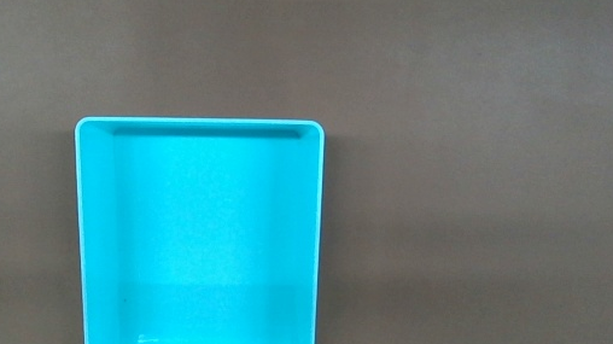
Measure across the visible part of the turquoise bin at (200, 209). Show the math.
Physical span ~ 24.4 cm
Edges: (82, 267), (316, 269)
Span in pixels = sqrt((316 - 82)**2 + (269 - 267)**2) = 234 px
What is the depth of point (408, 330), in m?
0.590
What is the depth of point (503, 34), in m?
0.537
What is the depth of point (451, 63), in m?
0.542
